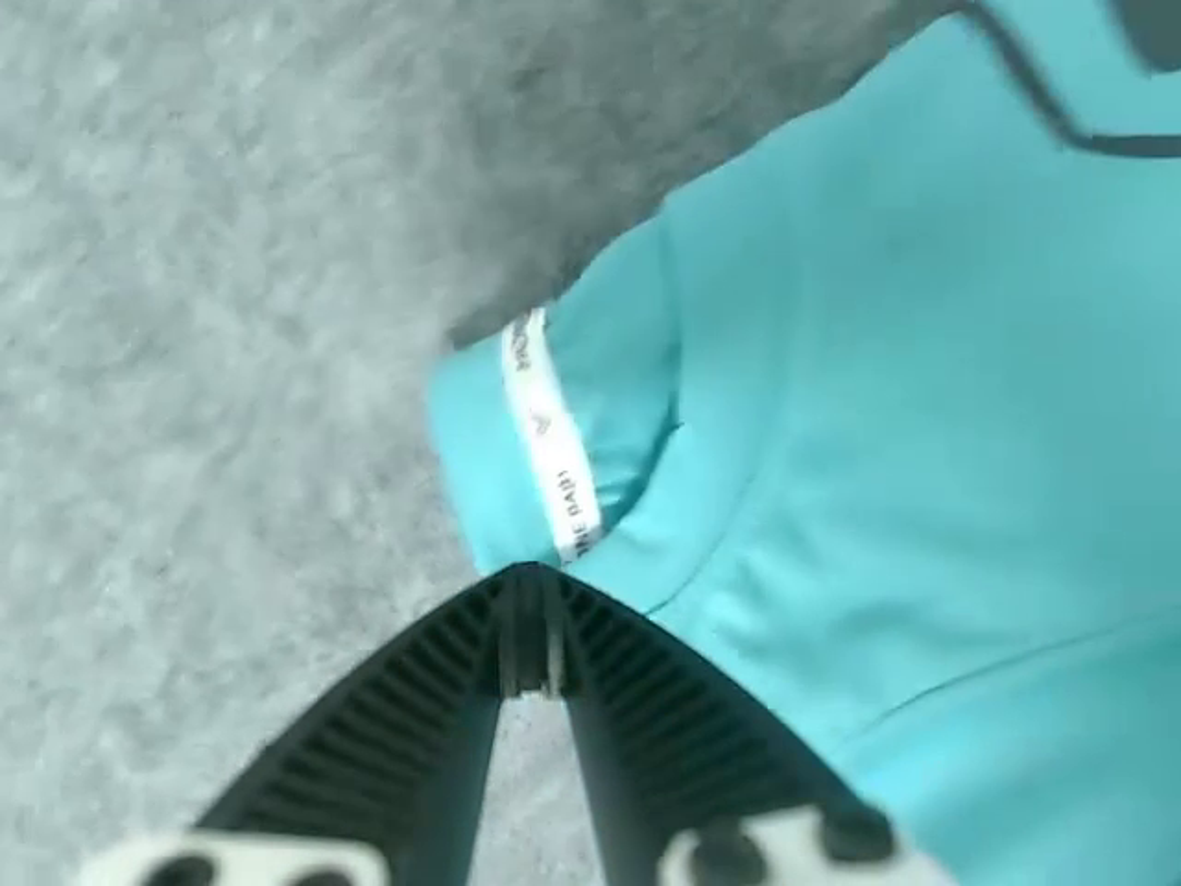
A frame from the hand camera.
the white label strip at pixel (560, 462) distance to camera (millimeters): 176
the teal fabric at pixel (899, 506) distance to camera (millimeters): 180
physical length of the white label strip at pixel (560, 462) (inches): 2.0
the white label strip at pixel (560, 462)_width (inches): 0.4
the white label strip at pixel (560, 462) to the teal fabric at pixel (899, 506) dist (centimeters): 7.4
